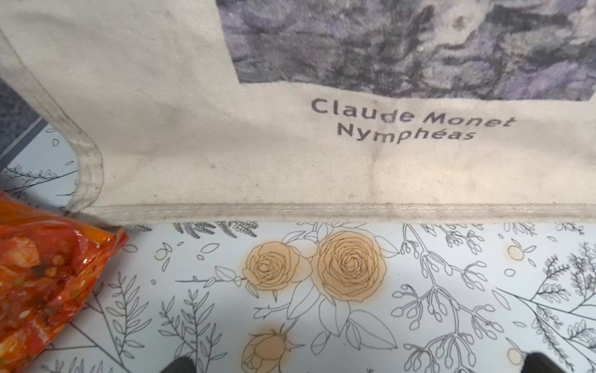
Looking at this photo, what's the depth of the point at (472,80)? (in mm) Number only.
135
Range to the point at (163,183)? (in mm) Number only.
192
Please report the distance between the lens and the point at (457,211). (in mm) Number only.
182
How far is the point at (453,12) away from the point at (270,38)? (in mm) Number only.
68
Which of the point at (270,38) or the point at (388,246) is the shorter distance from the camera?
point at (270,38)
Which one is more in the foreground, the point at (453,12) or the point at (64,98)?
point at (453,12)
